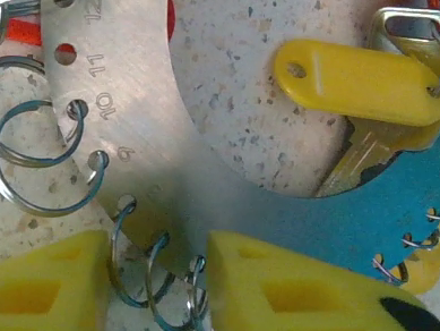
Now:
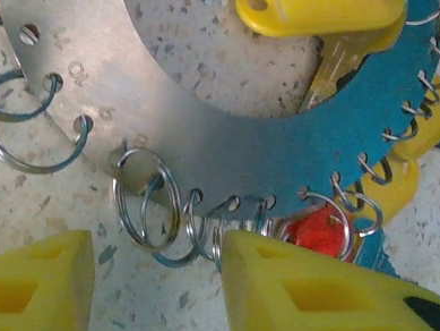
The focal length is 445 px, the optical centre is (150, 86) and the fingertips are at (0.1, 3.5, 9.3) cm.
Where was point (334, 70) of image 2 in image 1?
[360, 160]
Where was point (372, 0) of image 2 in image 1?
[414, 95]
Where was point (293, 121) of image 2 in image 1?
[309, 204]
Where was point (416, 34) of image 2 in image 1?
out of view
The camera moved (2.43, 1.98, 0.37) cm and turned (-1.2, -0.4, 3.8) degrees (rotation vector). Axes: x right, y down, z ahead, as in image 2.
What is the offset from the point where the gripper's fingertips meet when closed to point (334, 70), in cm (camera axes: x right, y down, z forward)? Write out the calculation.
In image 1: (360, 160)
Lens distortion: small
Corrected for the turn = (360, 160) rotated by (1.2, 0.4, -3.8) degrees = (367, 137)
Disparity in y = 137 - 70 = 67 px
Pixels from centre = 137 - 86 = 51 px
Depth = (focal length × move down - pixels from centre × move ahead) / disparity = (445 × 1.98 - 51 × 0.37) / 67 = (881.1 - 18.87) / 67 = 862.23 / 67 = 12.9 cm
Right of the camera = (x - centre x) × depth / focal length = (334 - 150) × 12.9 / 445 = 5.3 cm
Down from the camera = (y - centre y) × depth / focal length = (70 - 86) × 12.9 / 445 = -0.5 cm
Offset = (right, down, depth) - fingertips = (5.3, -0.5, 12.9) - (0.1, 3.5, 9.3) = (5.2, -4.0, 3.6) cm
If I closed now, would that point be between the fingertips? no
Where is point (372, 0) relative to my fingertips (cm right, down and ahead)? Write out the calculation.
In image 1: (414, 95)
Lens distortion: small
Corrected for the turn = (414, 95) rotated by (1.2, 0.4, -3.8) degrees = (418, 68)
Disparity in y = 68 - 0 = 68 px
Pixels from centre = 68 - 86 = -18 px
Depth = (focal length × move down - pixels from centre × move ahead) / disparity = (445 × 1.98 - (-18) × 0.37) / 68 = (881.1 - (-6.66)) / 68 = 887.76 / 68 = 13.1 cm
Right of the camera = (x - centre x) × depth / focal length = (372 - 150) × 13.1 / 445 = 6.5 cm
Down from the camera = (y - centre y) × depth / focal length = (0 - 86) × 13.1 / 445 = -2.5 cm
Offset = (right, down, depth) - fingertips = (6.5, -2.5, 13.1) - (0.1, 3.5, 9.3) = (6.4, -6.0, 3.8) cm
If I closed now, would that point be between the fingertips? no
